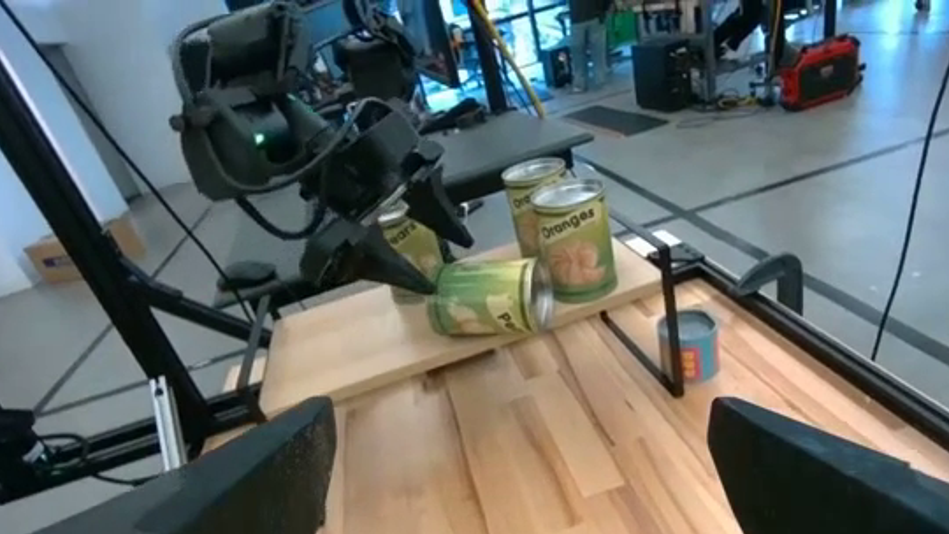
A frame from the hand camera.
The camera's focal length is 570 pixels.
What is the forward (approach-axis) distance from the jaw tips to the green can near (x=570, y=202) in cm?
About 40.9 cm, forward only.
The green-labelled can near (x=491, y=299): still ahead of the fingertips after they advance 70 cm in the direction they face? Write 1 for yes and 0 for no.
0
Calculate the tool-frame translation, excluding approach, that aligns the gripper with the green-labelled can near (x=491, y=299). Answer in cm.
You'd move 0.1 cm right and 9.9 cm down.
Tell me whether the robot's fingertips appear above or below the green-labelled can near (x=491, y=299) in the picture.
In the picture, the robot's fingertips are below the green-labelled can near (x=491, y=299).
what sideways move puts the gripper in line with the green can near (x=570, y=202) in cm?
Around 7.0 cm right.
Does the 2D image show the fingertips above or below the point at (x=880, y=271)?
The fingertips appear below the point at (x=880, y=271) in the 2D image.
